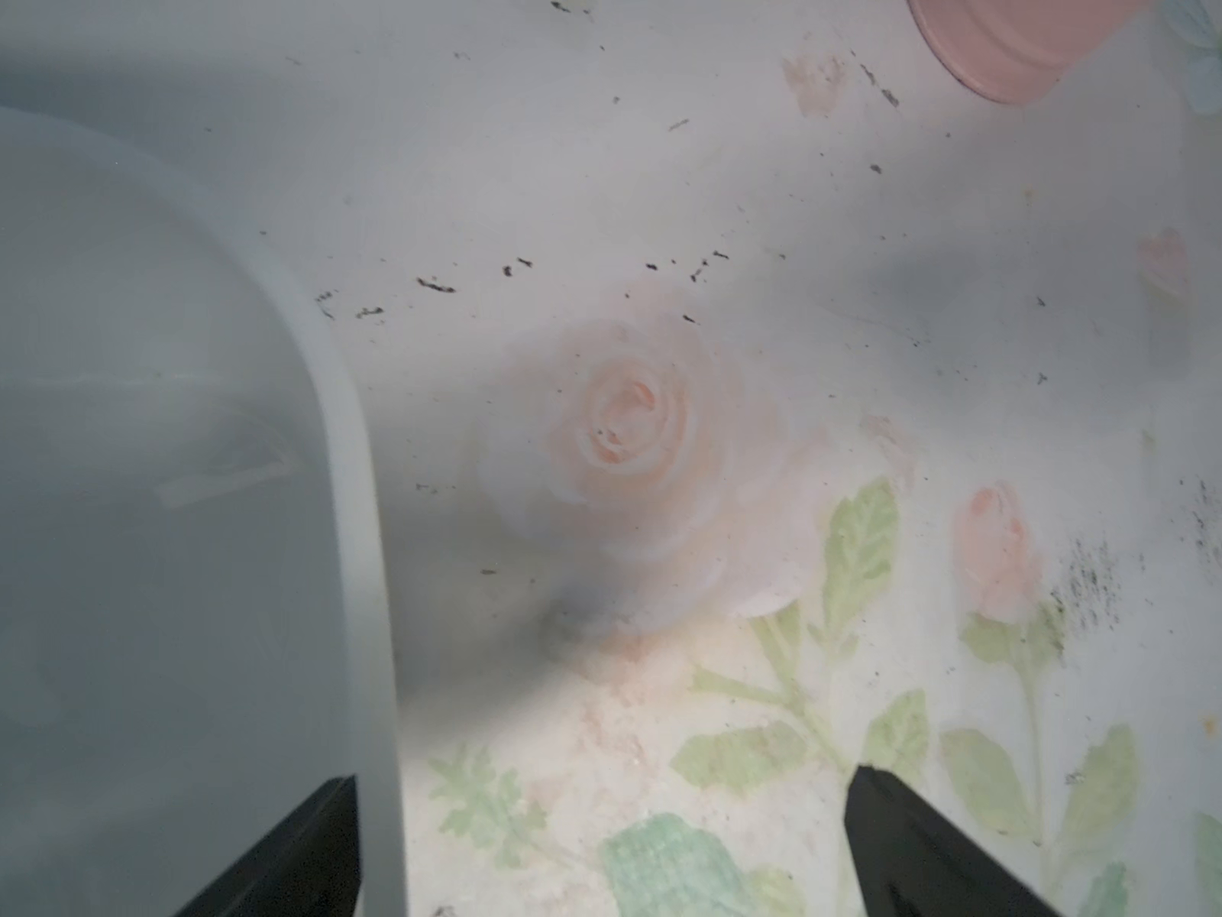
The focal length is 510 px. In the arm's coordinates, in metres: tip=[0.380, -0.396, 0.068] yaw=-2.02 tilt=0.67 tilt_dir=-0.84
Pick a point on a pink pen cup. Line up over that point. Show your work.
Pink pen cup: pixel (1000, 49)
Spot straight below the gripper: (554, 711)
Error right in the picture ≈ 0.168 m
Error up in the picture ≈ 0.223 m
Picture right, in the arm's axes = (cos(yaw), sin(yaw)) = (cos(-2.02), sin(-2.02)) = (-0.434, -0.901)
Picture up, in the arm's axes = (-sin(yaw), cos(yaw)) = (0.901, -0.434)
Move = error right * picture right + error up * picture up = 0.168 * (-0.434, -0.901) + 0.223 * (0.901, -0.434) = (0.128, -0.248) m
Target = tip + move = (0.380, -0.396) + (0.128, -0.248) = (0.508, -0.644) m
Length of the move = sqrt(0.128^2 + (-0.248)^2) = 0.279 m
Lined up to begin with (within 0.02 m)? 0.279 >= 0.02, so no
